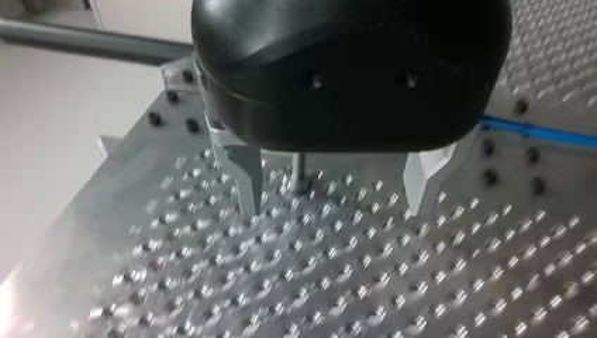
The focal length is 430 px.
> distance from camera to the point at (171,103)?
33.9 centimeters
> Which is the more faraway one, the point at (409,302) or the point at (71,107)?
the point at (71,107)
> Quick one: the point at (476,283) or the point at (110,183), which is farther out from the camera?
the point at (110,183)
> Does the camera see the point at (171,120) from a shorter distance than the point at (113,286)? Reply YES or NO.
NO
> Measure the point at (110,183) to the point at (171,120), straight line.
7.1 centimeters
